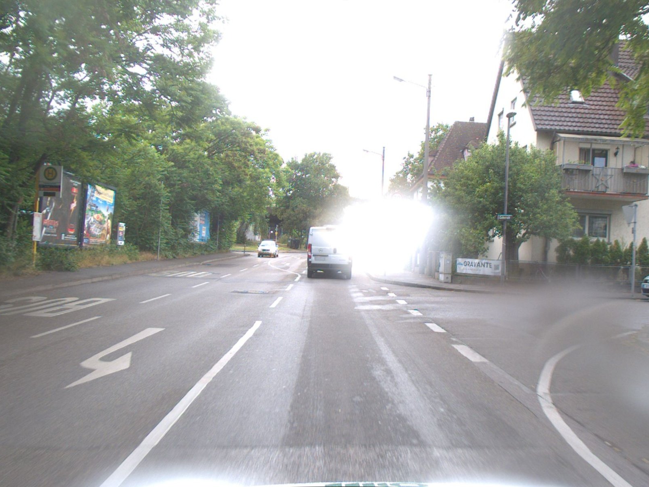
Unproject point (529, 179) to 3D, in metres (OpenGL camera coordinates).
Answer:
(7.68, 2.28, -24.26)

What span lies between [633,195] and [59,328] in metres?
23.3

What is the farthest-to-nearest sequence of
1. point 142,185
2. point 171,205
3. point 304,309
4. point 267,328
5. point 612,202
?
point 171,205
point 142,185
point 612,202
point 304,309
point 267,328

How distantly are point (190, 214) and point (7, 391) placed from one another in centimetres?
3610

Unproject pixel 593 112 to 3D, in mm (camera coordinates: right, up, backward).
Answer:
(11941, 5560, -28777)

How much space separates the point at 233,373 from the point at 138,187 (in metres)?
26.3

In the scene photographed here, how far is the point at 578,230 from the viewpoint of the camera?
24.5 m

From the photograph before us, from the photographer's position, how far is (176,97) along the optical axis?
18747 mm

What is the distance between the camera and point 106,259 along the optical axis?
28.2 metres

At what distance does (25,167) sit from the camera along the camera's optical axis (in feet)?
65.5

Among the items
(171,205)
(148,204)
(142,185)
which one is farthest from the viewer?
(171,205)

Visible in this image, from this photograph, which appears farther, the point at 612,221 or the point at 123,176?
the point at 123,176

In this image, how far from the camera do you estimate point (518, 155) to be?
25.6 meters

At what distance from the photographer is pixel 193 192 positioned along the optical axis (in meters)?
42.1

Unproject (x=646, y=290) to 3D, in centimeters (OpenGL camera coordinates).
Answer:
(1047, -146, -2104)

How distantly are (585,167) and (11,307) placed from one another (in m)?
21.5

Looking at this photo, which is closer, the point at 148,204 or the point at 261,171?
the point at 148,204

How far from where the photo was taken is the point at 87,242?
27378mm

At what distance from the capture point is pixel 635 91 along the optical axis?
15.7 meters

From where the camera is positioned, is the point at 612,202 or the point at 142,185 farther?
the point at 142,185

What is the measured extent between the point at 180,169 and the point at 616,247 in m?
24.7

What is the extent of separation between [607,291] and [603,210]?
5.34 metres

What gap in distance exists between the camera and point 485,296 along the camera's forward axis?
22.6m
